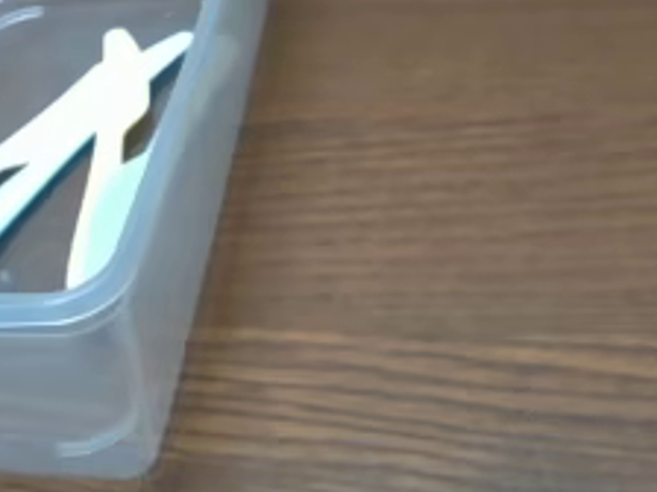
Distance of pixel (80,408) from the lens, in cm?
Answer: around 26.0 cm
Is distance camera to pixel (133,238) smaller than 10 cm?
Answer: no
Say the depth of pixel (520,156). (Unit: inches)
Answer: around 15.6 in
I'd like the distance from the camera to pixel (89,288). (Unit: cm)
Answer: around 22.4 cm
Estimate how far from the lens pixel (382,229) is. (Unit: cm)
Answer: around 37.3 cm
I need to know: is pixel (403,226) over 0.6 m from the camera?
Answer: no
